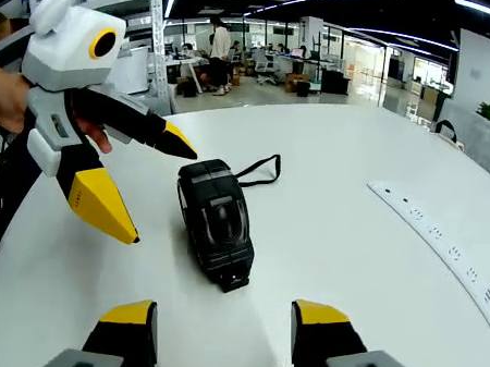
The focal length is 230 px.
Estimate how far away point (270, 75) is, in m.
4.579
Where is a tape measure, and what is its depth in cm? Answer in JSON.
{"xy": [217, 221], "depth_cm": 16.2}
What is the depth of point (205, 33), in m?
4.986
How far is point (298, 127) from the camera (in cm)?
49.5
